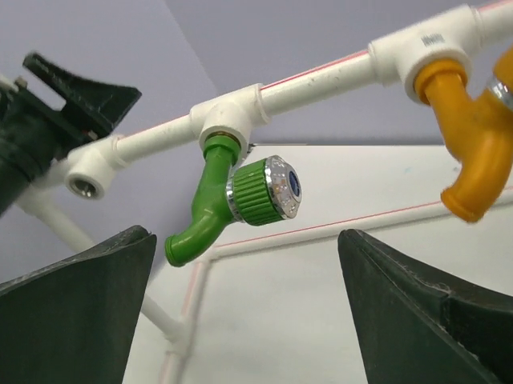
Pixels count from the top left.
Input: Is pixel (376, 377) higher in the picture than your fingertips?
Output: Nope.
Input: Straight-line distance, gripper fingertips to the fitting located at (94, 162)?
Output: 22.7 cm.
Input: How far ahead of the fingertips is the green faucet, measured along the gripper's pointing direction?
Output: 3.8 cm.
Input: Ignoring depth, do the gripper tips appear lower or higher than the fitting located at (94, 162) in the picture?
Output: Lower.
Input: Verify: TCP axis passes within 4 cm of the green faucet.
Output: Yep.
